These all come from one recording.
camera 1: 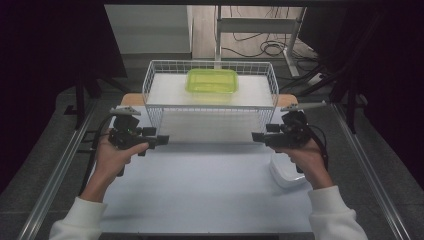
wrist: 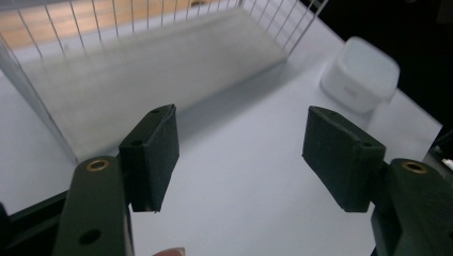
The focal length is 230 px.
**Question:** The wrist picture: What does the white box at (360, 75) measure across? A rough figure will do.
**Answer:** A gripper closing on the white box at (360, 75) needs an opening of about 4 in.

